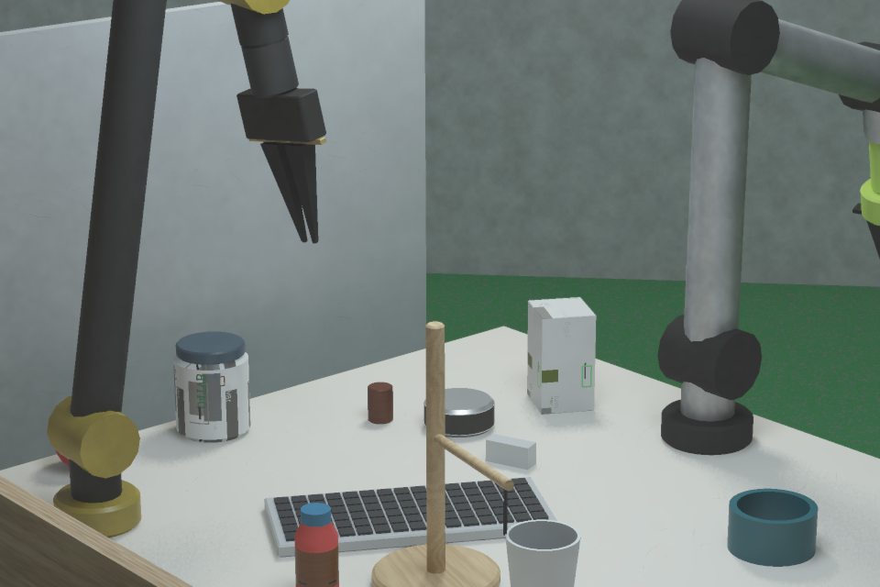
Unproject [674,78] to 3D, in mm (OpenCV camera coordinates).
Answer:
(599, -550, 5368)

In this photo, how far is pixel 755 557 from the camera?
2164 millimetres

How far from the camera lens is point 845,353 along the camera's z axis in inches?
195.81

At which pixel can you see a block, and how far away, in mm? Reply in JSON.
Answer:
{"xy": [511, 451], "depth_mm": 2415}

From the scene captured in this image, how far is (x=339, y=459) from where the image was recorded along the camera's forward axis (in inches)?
96.11

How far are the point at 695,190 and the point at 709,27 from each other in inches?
7.51

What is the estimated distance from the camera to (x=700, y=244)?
240.2 centimetres

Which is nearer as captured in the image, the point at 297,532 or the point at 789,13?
the point at 297,532

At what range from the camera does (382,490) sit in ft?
7.586

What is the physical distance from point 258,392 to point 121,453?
2.162 feet

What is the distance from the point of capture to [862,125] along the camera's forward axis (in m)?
5.350

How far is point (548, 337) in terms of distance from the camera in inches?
100.39

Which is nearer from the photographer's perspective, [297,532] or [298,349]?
[297,532]

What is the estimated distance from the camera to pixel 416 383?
2685mm

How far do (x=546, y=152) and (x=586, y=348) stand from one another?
2934 millimetres

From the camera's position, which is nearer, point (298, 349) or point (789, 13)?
point (298, 349)

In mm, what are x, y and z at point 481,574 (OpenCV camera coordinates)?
(42, 283, 2113)

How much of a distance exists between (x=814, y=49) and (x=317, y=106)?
0.583 metres

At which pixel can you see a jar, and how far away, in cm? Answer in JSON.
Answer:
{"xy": [212, 387], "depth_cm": 246.7}
